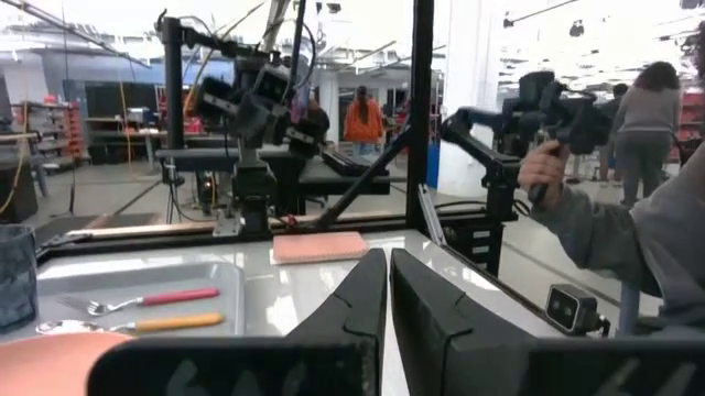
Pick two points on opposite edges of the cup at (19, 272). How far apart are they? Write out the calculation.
True size ≈ 12.5 cm
Edge pixels: (19, 224), (19, 327)
Size in pixels = 327 − 224 = 103 px
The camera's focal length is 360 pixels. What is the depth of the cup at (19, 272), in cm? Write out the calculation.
Depth = focal length × true size / size in pixels = 360 × 12.5 / 103 = 43.7 cm
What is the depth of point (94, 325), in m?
0.431
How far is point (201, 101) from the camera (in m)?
0.497
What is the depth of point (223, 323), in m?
0.440
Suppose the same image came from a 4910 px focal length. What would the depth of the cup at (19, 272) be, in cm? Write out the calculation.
Depth = focal length × true size / size in pixels = 4910 × 12.5 / 103 = 595.9 cm
